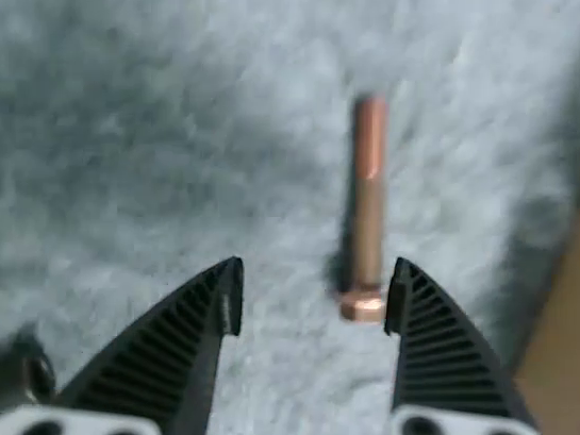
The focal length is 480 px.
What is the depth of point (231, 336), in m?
0.155
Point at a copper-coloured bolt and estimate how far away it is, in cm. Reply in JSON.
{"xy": [368, 204], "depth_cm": 15.6}
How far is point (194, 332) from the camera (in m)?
0.099
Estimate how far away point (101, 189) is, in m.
0.154
